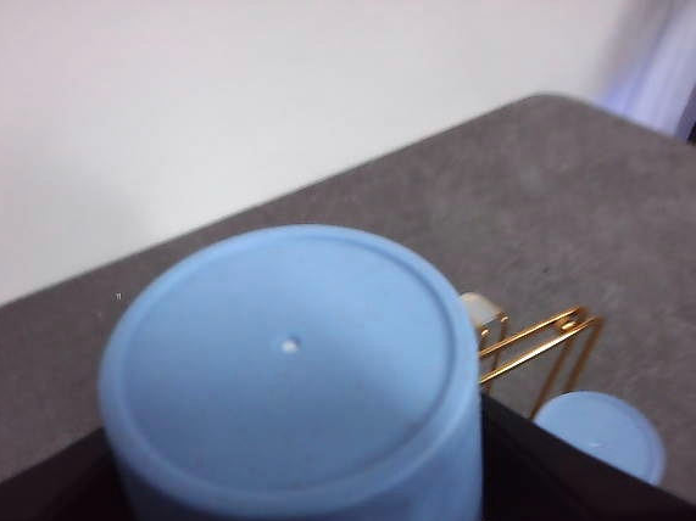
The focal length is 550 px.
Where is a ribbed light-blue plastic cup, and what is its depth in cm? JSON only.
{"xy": [290, 396], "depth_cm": 8.0}
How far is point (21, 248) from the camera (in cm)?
53.6
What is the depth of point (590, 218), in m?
0.635
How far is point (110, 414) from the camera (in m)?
0.081
